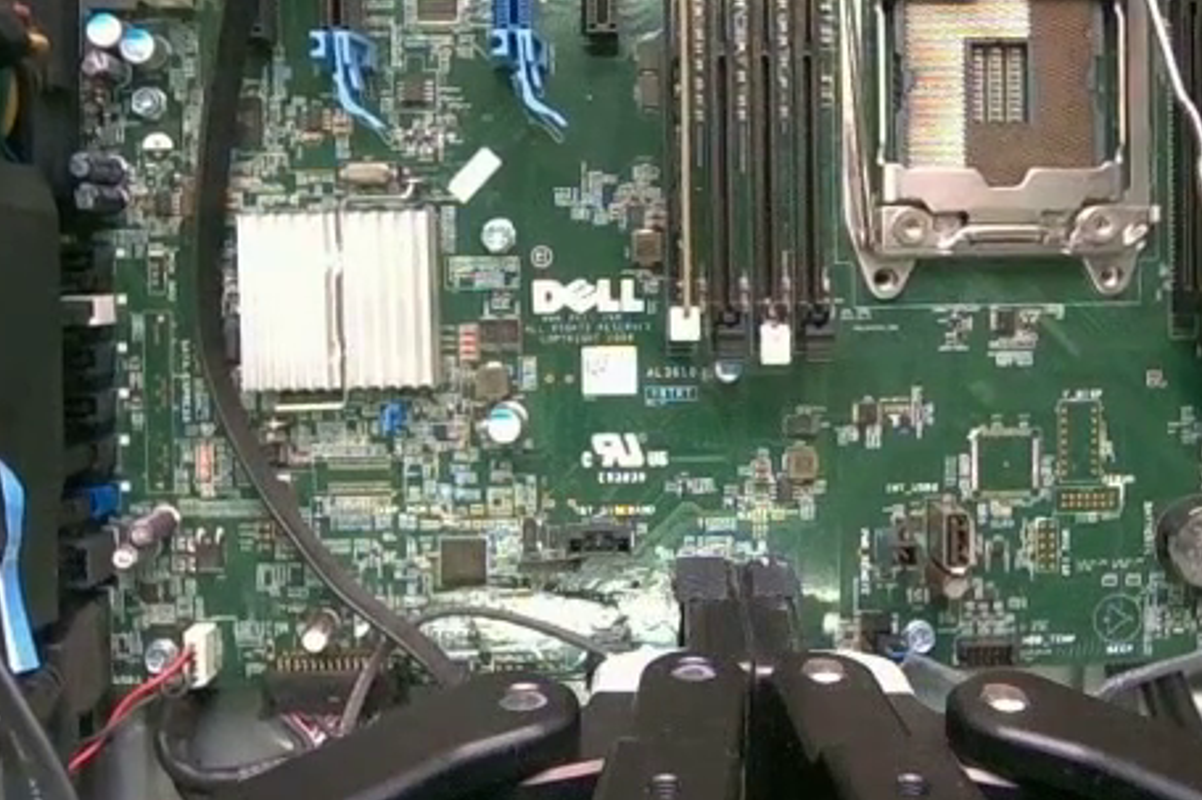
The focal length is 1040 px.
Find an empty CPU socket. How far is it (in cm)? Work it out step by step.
Position in the image: (999, 77)
Opposite edges: (843, 85), (1147, 81)
Size in pixels = sqrt((1147 - 843)^2 + (85 - 81)^2) = 304 px
Actual size: about 7.6 cm
Depth = focal length * actual size / size in pixels = 1040 * 7.6 / 304 = 26.0 cm
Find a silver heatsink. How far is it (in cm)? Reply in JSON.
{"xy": [342, 299], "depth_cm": 24.0}
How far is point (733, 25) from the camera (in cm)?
24.9
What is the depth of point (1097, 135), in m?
0.251
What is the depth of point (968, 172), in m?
0.247
